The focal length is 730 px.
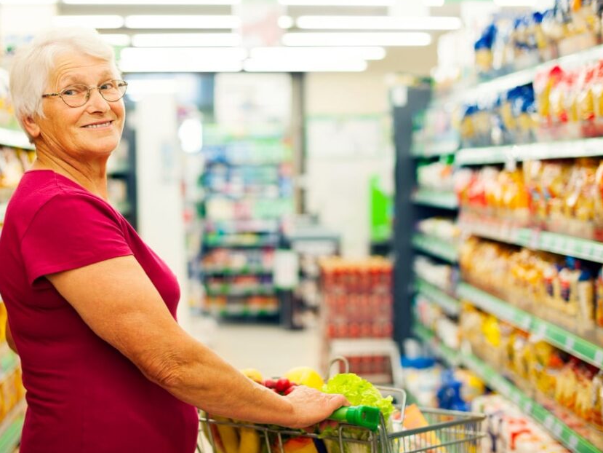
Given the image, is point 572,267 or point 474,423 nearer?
point 474,423

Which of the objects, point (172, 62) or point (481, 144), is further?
point (172, 62)

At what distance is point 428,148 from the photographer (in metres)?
5.41

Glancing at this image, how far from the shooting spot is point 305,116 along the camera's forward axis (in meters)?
14.3

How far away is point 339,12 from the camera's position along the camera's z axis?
1126 cm

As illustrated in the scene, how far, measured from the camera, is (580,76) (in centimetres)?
266

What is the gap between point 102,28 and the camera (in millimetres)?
12148

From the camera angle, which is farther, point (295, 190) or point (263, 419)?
point (295, 190)

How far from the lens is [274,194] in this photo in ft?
33.3

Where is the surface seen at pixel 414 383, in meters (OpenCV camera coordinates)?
(0.72, 0.99, 4.64)

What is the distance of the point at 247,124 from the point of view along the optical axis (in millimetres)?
10469

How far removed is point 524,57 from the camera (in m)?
3.28

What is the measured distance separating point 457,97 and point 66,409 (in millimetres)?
3592

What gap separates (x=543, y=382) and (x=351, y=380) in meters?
1.48

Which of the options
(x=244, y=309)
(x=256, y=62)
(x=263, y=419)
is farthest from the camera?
(x=256, y=62)

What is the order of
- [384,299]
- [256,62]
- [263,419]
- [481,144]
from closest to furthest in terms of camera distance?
1. [263,419]
2. [481,144]
3. [384,299]
4. [256,62]

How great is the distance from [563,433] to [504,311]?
798mm

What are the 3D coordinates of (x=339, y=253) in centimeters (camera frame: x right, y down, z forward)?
(41, 30, 800)

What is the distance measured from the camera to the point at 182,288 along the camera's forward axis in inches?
265

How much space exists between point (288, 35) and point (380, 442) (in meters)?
11.2

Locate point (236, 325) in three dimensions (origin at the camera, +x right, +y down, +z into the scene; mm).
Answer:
(-903, 1359, 10081)

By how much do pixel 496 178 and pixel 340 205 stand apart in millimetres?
10162
